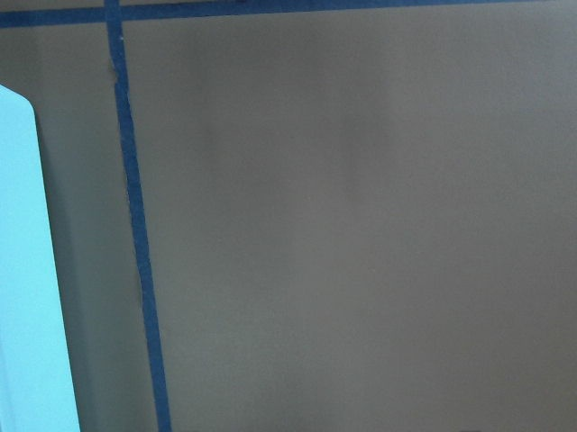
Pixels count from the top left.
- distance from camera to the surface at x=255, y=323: 32.0 centimetres
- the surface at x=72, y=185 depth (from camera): 29.4 centimetres
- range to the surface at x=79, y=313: 30.4 centimetres
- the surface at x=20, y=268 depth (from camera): 23.7 centimetres
